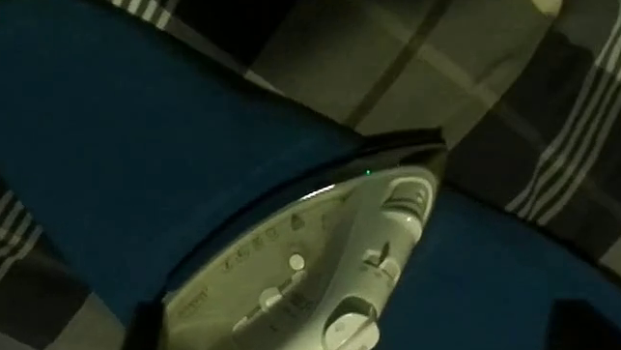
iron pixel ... column 271, row 305
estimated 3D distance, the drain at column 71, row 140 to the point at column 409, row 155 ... no drain in this image
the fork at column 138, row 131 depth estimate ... no fork in this image
